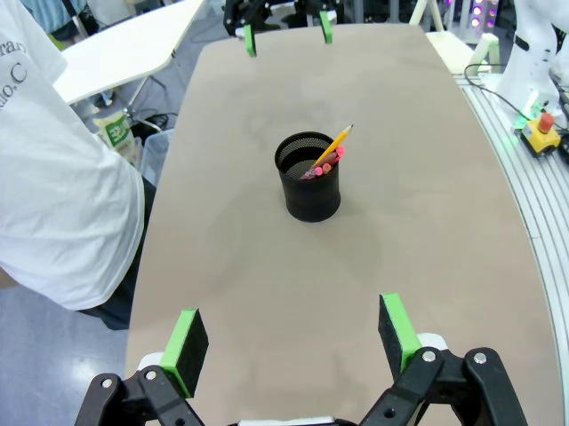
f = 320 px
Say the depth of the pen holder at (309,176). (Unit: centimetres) 37.7 cm
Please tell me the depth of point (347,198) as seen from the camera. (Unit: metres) 0.474 m
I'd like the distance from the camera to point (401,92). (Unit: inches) 22.8 in
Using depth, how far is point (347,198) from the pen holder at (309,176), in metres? 0.118 m
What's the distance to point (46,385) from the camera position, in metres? 1.317 m
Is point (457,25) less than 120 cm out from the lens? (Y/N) N
